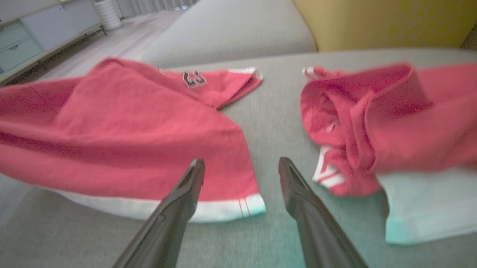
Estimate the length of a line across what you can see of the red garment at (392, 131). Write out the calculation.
Actual size ≈ 7.0 cm
Edge pixels: (387, 66), (395, 170)
Size in the image = sqrt((395 - 387)^2 + (170 - 66)^2) = 104 px
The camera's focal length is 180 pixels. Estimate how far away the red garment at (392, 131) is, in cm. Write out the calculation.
Distance = focal length * actual size / size in the image = 180 * 7.0 / 104 = 12.1 cm
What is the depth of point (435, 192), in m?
0.12
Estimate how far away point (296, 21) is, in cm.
56.9
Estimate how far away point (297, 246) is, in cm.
12.6
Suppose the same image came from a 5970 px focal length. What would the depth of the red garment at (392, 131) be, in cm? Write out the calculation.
Distance = focal length * actual size / size in the image = 5970 * 7.0 / 104 = 401.8 cm
